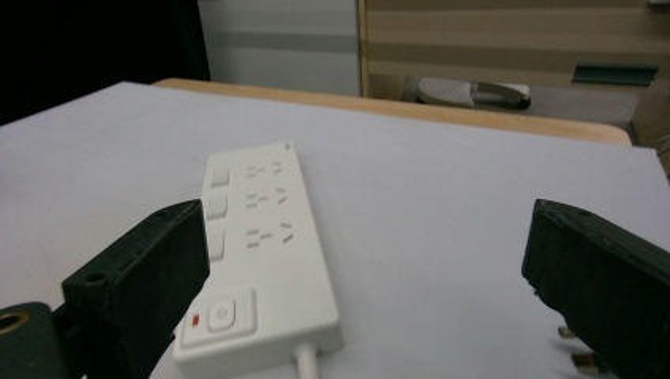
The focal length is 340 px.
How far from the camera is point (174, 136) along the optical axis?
43.7 centimetres

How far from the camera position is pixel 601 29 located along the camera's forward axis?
44.47 inches

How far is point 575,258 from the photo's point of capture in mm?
77

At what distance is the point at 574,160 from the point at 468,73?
119.8cm

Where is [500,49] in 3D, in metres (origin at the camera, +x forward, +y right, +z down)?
(1.297, 0.629, -0.530)

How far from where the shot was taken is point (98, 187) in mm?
350

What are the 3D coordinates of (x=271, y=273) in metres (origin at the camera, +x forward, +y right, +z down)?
(0.205, -0.038, 0.051)

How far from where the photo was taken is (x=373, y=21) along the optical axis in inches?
56.35

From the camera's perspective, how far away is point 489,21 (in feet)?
4.149

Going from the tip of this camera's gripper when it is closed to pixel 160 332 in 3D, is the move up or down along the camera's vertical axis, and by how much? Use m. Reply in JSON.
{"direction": "down", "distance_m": 0.024}

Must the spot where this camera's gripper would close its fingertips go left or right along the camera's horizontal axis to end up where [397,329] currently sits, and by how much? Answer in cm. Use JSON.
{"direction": "right", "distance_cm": 2.7}

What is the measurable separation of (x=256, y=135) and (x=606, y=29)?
129.8 cm

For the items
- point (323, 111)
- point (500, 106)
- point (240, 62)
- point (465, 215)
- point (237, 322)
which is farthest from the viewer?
point (500, 106)

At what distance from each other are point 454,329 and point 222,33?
186.7 centimetres

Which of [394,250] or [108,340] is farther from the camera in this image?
[394,250]

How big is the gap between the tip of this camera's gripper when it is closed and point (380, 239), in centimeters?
15.0

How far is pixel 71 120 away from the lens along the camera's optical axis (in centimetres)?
51.8

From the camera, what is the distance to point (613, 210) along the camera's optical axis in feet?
0.858

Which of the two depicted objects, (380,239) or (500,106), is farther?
(500,106)

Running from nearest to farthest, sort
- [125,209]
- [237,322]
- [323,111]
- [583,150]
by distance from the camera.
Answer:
1. [237,322]
2. [125,209]
3. [583,150]
4. [323,111]

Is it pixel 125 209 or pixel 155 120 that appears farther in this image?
pixel 155 120

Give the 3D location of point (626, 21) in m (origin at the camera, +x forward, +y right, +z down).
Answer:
(1.092, 0.933, -0.537)

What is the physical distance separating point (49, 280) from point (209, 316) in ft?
0.508

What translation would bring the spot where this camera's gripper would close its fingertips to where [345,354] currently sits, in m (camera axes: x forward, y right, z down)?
(0.074, -0.003, 0.083)

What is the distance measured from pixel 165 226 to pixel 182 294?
0.056 feet

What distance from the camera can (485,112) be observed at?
18.29 inches

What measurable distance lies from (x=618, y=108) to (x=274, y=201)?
1.743 m
